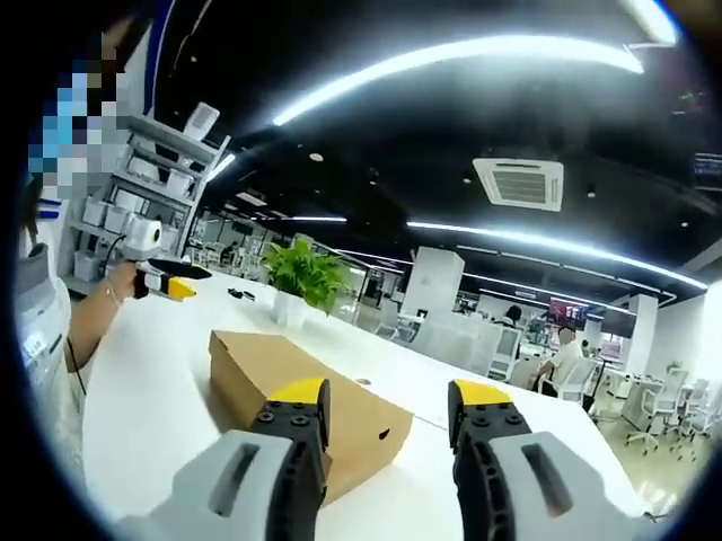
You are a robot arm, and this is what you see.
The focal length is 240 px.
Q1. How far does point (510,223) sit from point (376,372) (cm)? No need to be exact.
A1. around 352 centimetres

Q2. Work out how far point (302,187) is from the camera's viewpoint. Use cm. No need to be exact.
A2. around 429 centimetres

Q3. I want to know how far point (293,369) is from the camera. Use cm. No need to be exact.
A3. around 30 centimetres

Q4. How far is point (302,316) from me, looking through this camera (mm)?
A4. around 903 millimetres

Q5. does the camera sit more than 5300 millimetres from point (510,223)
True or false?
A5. false

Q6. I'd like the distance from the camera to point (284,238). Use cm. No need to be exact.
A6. around 524 centimetres

